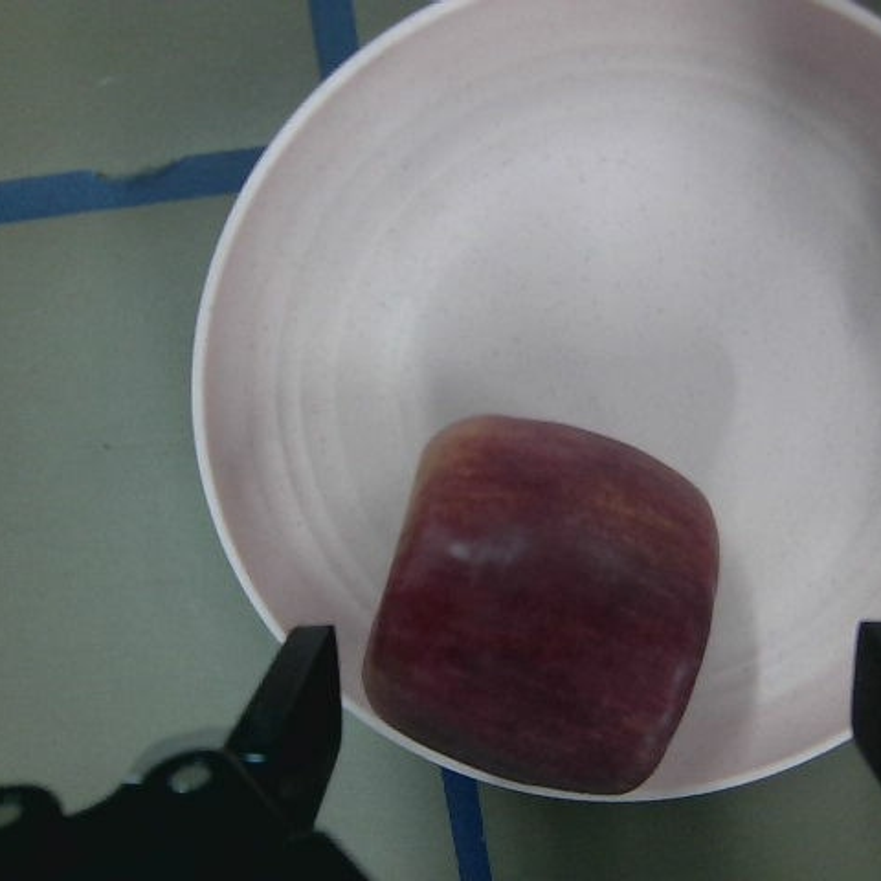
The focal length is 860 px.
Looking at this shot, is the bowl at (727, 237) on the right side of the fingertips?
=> yes
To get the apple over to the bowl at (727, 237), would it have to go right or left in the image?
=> right
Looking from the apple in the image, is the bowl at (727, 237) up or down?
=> up
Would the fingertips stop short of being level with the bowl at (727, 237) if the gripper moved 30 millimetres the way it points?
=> yes
